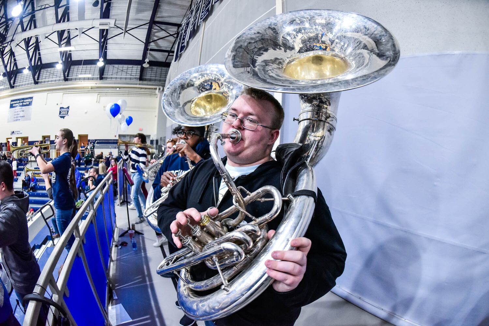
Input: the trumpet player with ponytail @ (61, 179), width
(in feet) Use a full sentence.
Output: Side to side, the width of the trumpet player with ponytail @ (61, 179) is about 1.2 ft.
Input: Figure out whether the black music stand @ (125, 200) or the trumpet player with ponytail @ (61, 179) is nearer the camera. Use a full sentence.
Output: Between the black music stand @ (125, 200) and the trumpet player with ponytail @ (61, 179), the nearer to the camera turns out to be the trumpet player with ponytail.
